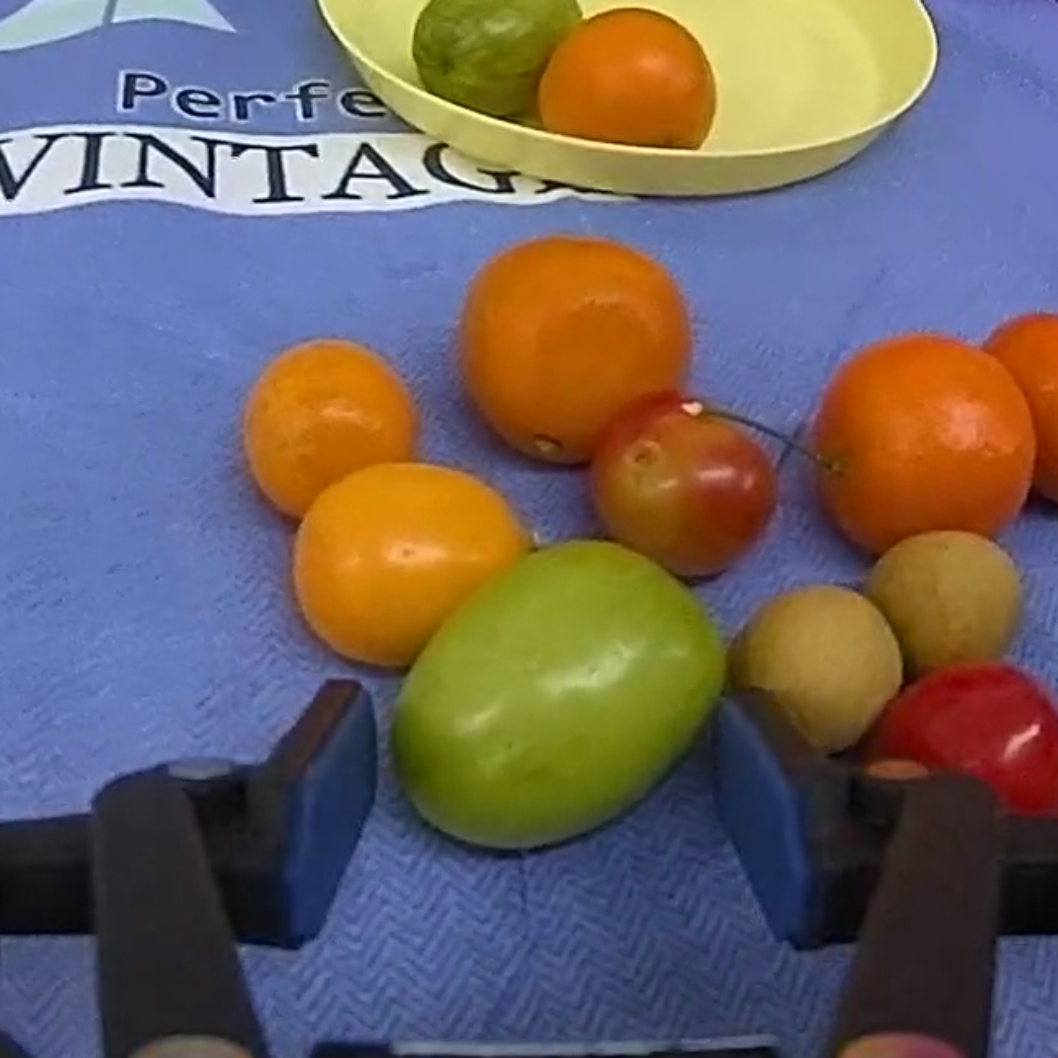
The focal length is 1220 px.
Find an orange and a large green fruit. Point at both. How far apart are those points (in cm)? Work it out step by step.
Orange: at (628, 79), depth ≈ 28.4 cm
Large green fruit: at (558, 690), depth ≈ 15.0 cm
Offset in the image plane ≈ 11.7 cm
Depth offset = 28.4 - 15.0 = 13.4 cm
Distance = sqrt(offset in the image plane^2 + depth offset^2) = sqrt(11.7^2 + 13.4^2) = 17.8 cm
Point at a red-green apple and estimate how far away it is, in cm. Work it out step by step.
Location: (682, 481)
Edges: (603, 441), (762, 531)
Size in pixels = sqrt((762 - 603)^2 + (531 - 441)^2) = 183 px
Real size ≈ 3.0 cm
Distance = focal length * real size / size in pixels = 1220 * 3.0 / 183 = 20.0 cm
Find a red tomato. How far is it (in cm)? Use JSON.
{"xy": [974, 734], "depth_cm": 15.2}
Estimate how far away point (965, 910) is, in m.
0.078
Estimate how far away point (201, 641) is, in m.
0.187
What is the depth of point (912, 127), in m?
0.338
